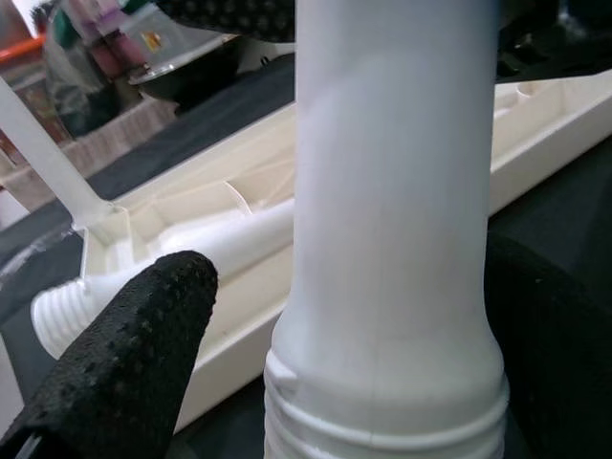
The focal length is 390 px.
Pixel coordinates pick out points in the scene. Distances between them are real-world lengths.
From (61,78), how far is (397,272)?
129.4cm

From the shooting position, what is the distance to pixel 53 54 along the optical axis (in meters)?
1.049

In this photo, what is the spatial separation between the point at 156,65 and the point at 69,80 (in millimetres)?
259

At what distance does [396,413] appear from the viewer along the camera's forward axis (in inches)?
2.44

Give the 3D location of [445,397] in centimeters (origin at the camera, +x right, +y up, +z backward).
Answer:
(2.2, -2.7, -6.1)

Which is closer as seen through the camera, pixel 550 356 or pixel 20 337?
pixel 550 356

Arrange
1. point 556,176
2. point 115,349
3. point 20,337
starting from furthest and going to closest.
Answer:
point 20,337
point 556,176
point 115,349

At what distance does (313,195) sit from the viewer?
0.225ft

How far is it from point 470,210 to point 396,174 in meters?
0.015

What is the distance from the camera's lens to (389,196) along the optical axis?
0.062 meters

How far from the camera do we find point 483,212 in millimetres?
67

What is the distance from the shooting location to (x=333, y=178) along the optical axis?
0.214 ft

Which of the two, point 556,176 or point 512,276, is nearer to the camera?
point 512,276

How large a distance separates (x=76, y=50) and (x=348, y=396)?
1332mm

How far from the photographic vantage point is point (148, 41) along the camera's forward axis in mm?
995

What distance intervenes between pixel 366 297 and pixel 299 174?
0.025m

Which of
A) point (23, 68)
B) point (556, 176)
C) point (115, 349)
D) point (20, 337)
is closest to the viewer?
point (115, 349)

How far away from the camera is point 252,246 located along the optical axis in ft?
0.872

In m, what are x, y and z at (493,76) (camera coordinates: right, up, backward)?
(0.031, 0.025, -0.065)

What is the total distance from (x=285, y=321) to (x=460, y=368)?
3.2 centimetres

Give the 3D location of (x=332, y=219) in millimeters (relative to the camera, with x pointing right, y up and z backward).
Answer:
(4, 2, -66)

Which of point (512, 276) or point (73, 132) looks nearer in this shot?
point (512, 276)

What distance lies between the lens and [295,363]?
69 millimetres
